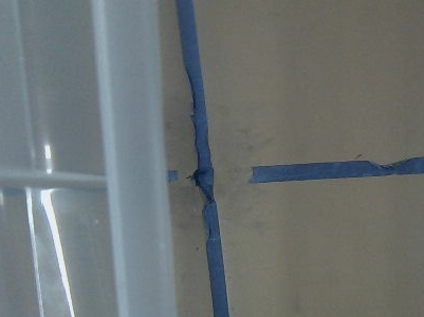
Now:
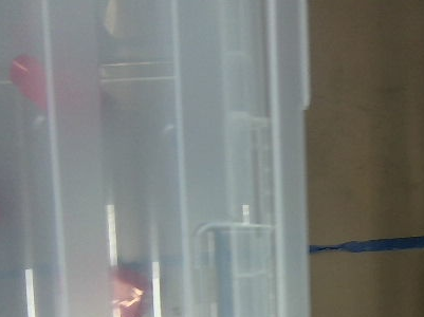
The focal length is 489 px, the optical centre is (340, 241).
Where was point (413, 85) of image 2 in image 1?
out of view
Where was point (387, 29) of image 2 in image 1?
out of view
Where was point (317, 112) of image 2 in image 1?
out of view
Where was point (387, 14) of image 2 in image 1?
out of view
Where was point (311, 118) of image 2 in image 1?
out of view
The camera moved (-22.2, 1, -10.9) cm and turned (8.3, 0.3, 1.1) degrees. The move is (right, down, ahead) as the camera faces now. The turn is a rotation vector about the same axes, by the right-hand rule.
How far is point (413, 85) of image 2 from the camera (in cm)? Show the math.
Match in image 1: out of view, so can't triangulate
Depth by eye ~ 40.6 cm
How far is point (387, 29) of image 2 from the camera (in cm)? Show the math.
Match in image 1: out of view, so can't triangulate
Depth by eye ~ 40.3 cm
